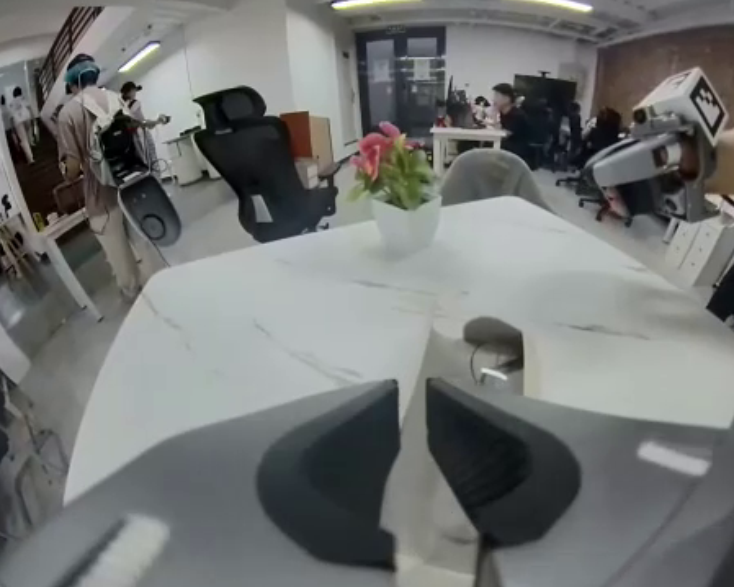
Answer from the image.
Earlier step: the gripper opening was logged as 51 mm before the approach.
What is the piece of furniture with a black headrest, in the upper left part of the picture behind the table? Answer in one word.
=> Chair
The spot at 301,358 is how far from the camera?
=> About 8.4 inches.
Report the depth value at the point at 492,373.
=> Around 6.9 inches.
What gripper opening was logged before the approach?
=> 51 mm
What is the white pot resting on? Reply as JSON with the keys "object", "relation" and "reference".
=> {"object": "white pot", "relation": "on", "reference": "white table"}
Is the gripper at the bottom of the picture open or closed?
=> The gripper is slightly open, with a narrow gap between its fingers.
